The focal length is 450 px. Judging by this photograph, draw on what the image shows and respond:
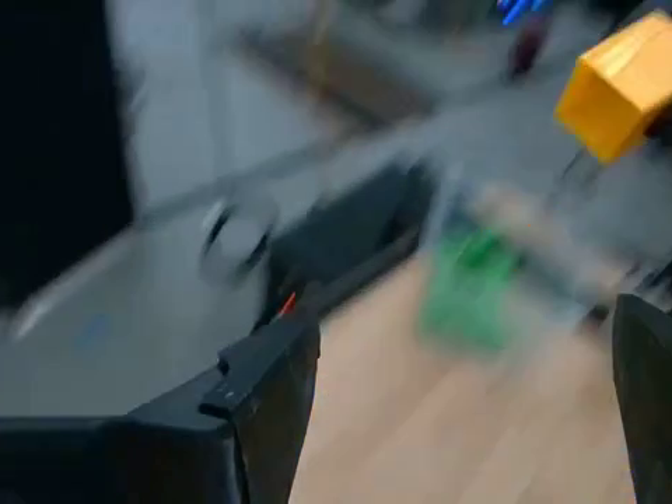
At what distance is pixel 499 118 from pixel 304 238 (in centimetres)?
232.4

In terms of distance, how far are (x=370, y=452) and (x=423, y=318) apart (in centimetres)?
19.9

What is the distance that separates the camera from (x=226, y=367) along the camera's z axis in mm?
78

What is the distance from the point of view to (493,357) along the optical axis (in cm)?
58.4

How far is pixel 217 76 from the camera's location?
2.734 meters

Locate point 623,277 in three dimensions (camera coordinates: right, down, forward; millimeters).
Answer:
(498, 45, 739)

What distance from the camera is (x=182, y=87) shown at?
2580mm

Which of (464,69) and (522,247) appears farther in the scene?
(464,69)

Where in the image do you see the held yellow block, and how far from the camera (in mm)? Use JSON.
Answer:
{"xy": [644, 77], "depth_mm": 155}

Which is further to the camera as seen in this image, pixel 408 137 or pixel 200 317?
pixel 408 137

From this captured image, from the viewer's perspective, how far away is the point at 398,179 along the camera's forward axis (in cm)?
129.6

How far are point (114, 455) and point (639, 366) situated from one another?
8.9 centimetres

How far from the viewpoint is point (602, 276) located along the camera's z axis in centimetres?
73.3

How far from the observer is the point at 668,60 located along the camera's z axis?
0.519 feet

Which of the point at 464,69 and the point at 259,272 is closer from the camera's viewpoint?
the point at 259,272

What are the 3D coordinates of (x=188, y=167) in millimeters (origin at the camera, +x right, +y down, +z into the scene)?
(-657, -380, 2101)

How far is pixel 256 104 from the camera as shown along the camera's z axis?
8.473 ft

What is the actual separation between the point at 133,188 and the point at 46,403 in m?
0.743
